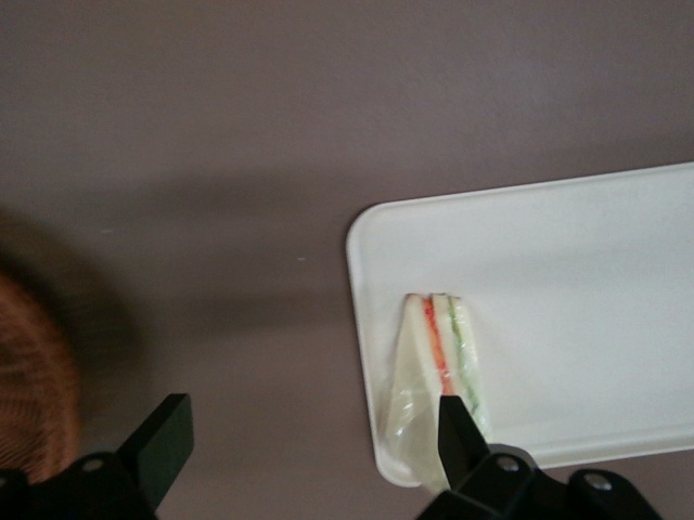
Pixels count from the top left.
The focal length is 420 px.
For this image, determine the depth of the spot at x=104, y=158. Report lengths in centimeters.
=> 31.0 cm
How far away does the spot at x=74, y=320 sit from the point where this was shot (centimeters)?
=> 34.3 cm
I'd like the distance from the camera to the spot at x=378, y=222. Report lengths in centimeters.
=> 32.7 cm
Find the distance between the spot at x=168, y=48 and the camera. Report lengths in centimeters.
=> 29.1 cm
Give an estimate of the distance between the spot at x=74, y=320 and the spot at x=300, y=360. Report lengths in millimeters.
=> 189 mm
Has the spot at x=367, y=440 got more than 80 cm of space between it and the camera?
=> No
